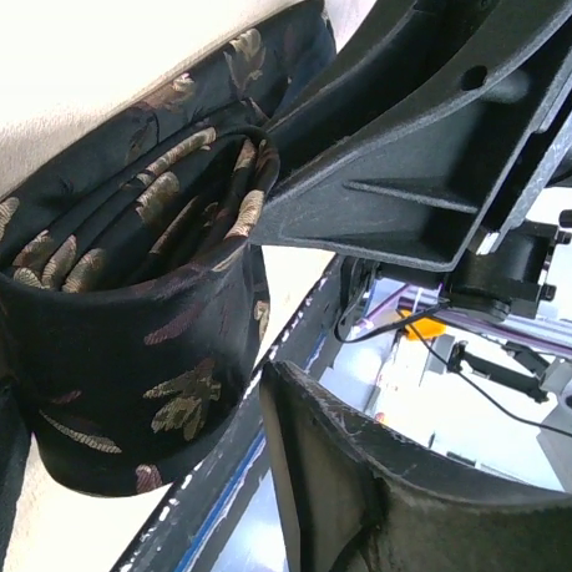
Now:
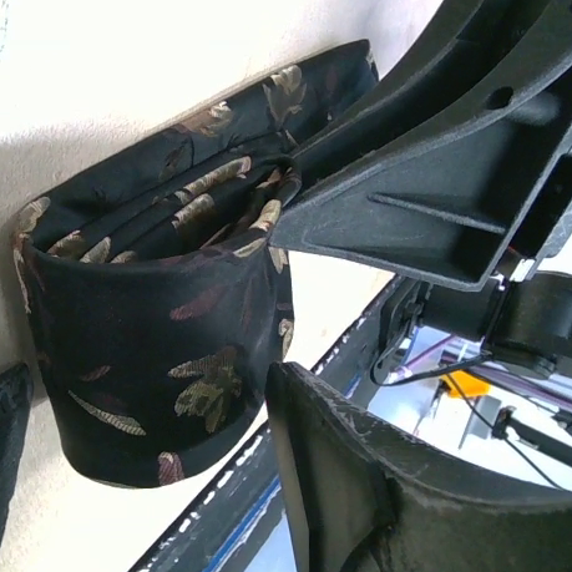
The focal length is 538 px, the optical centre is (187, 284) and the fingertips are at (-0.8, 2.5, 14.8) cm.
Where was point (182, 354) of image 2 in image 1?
[158, 374]
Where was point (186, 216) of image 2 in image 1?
[149, 199]
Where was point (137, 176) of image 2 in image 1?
[103, 161]
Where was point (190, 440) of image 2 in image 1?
[168, 451]
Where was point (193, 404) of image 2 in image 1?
[171, 419]
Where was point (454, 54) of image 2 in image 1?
[411, 26]
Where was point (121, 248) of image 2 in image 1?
[87, 245]
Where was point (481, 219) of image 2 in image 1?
[454, 200]
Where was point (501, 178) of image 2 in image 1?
[472, 157]
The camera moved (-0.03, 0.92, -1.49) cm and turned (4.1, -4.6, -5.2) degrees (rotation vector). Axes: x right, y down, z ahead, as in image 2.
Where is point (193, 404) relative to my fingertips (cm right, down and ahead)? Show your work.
In image 1: (171, 419)
Lens distortion: small
With the camera's turn undone = (171, 419) rotated by (-4.1, 4.6, 5.2) degrees = (200, 461)
Shift in y = 461 - 404 = 57 px
Pixels from centre = 461 - 284 = 177 px
Depth = (focal length * move down - pixels from centre * move ahead) / shift = (538 * 0.92 - 177 * (-1.49)) / 57 = (494.96 - (-263.73)) / 57 = 758.69 / 57 = 13.3 cm
Right of the camera = (x - centre x) * depth / focal length = (193 - 187) * 13.3 / 538 = 0.1 cm
Down from the camera = (y - centre y) * depth / focal length = (404 - 284) * 13.3 / 538 = 3.0 cm
Offset = (right, down, depth) - fingertips = (0.1, 3.0, 13.3) - (-0.8, 2.5, 14.8) = (0.9, 0.5, -1.5) cm
Between the fingers? yes
